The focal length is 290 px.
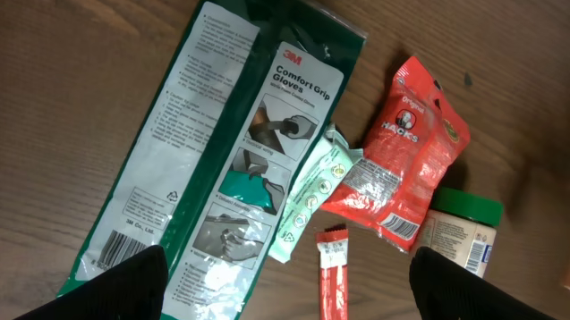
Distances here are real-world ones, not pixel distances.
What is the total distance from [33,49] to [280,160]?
197 mm

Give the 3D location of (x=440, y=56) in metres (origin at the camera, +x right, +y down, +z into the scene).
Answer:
(0.168, -0.112, 0.311)

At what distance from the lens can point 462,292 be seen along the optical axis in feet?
0.224

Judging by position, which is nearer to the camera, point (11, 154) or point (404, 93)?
point (11, 154)

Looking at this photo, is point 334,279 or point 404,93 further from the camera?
point 334,279

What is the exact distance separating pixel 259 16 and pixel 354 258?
0.248 metres

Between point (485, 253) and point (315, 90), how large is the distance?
0.214 metres

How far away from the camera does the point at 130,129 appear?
0.232 metres

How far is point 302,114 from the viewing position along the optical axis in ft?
0.773

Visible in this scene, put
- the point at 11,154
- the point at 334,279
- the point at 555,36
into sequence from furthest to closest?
the point at 555,36
the point at 334,279
the point at 11,154

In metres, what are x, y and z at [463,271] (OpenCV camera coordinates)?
(0.045, 0.028, 0.073)

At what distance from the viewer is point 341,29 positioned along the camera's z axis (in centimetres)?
25.2

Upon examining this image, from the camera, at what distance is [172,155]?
0.227m

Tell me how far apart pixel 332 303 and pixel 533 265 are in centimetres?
29.9

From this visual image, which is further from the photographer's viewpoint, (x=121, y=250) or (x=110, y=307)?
(x=121, y=250)

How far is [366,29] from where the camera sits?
11.17 inches

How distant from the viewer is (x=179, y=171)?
0.227 m

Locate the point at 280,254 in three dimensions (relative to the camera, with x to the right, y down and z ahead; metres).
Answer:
(-0.004, 0.084, 0.258)

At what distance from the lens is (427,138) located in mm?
262

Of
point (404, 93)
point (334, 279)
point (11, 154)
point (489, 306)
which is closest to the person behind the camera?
point (489, 306)

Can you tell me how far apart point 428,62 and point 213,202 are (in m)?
0.262

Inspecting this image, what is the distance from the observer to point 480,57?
326 mm

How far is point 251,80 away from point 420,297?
19.1 centimetres
